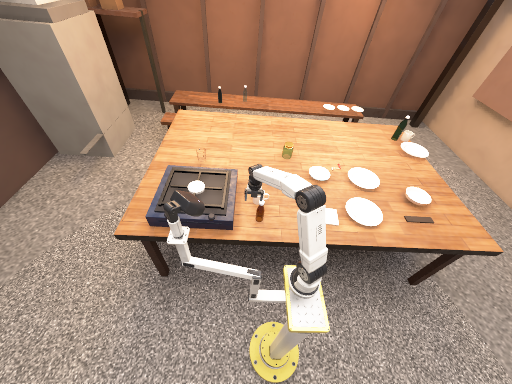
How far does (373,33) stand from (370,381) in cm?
428.4

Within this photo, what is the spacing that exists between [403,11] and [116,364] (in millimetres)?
5245

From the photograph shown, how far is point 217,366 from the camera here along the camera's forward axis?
1545mm

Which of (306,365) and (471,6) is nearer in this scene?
(306,365)

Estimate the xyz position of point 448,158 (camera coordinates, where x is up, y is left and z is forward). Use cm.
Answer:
(54.3, -312.1, 357.3)

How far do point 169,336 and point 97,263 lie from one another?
37.38 inches

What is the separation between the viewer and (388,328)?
179.4 centimetres

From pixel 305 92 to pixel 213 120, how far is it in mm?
2503

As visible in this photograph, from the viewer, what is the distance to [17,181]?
96.36 inches

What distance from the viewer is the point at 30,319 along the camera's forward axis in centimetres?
165.0

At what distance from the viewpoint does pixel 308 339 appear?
169.9cm

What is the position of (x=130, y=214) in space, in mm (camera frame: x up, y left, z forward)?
(-146, 814, 1430)

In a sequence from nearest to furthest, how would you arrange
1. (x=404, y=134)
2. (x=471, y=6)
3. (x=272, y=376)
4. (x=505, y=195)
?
(x=272, y=376) → (x=404, y=134) → (x=505, y=195) → (x=471, y=6)

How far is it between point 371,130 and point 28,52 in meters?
3.491

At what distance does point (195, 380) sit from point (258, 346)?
0.466 meters

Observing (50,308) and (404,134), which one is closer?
(50,308)

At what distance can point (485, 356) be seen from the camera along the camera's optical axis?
1711 mm

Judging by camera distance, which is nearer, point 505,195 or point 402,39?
point 505,195

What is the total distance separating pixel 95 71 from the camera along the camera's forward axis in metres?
2.512

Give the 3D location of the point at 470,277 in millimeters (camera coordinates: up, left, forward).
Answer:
(-838, -2103, 2160)

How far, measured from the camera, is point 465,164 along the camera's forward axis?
11.459ft

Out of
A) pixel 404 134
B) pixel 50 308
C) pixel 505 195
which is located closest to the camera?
pixel 50 308

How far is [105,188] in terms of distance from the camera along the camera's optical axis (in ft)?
8.474
